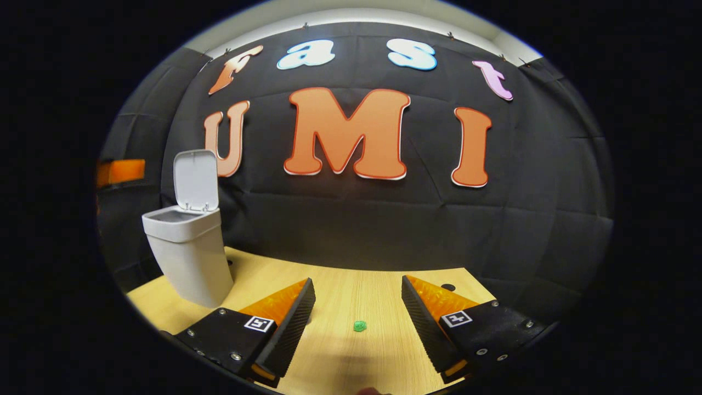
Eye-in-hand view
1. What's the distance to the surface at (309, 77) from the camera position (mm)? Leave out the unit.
459
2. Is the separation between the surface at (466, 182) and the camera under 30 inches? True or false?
True.
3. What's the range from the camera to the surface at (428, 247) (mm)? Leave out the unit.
597
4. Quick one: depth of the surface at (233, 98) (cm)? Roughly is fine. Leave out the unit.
46
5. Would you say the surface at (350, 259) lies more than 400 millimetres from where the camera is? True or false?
True.
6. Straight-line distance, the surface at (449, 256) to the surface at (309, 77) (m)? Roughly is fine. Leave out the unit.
0.94
